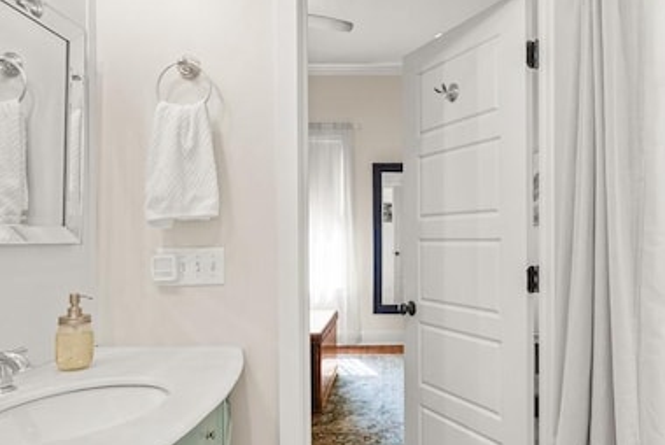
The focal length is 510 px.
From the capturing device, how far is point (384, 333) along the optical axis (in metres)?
5.50

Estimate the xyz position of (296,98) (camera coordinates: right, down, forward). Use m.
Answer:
(-0.11, -0.40, 1.69)

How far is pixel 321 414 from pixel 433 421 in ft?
5.13

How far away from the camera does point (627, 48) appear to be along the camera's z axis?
1.27 m

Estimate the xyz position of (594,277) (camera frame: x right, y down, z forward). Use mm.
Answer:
(725, 153, 1327)

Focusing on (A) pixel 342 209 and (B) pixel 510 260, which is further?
(A) pixel 342 209

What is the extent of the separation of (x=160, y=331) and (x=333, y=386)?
2629 mm

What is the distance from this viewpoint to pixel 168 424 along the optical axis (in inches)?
39.2

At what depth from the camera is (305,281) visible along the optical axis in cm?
174

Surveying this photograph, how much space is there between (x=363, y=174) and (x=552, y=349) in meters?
4.03

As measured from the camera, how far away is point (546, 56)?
5.35 ft

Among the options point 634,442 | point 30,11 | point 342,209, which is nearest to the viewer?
point 634,442

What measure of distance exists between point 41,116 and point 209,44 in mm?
542

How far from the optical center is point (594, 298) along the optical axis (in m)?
1.32

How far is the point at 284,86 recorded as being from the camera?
1.69 metres

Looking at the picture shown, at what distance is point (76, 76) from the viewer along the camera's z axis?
1.69 m

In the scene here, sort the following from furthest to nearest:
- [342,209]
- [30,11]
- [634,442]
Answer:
[342,209] > [30,11] > [634,442]

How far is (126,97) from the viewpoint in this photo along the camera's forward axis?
1787 millimetres

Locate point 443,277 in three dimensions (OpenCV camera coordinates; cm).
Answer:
(47, 23, 207)

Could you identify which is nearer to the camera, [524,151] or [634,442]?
[634,442]

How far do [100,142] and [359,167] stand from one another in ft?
12.7

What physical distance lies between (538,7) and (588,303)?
1016 millimetres

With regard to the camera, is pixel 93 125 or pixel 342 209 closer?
pixel 93 125
